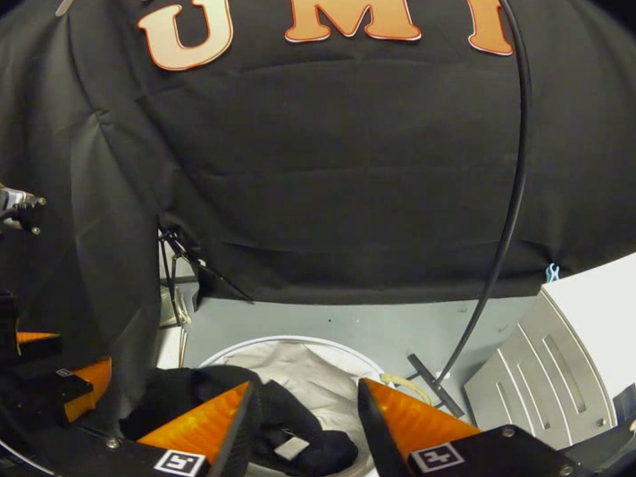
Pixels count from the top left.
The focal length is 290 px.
The estimated depth of the spot at (488,395) from the camera is 55.6 cm.
From the viewpoint, the spot at (188,285) is farther than the spot at (191,55) by approximately 67.8 cm.
distance from the spot at (408,180) to the spot at (488,395) is roughly 74.2 cm
As far as I can tell, the spot at (179,336) is 106.9 cm from the camera.
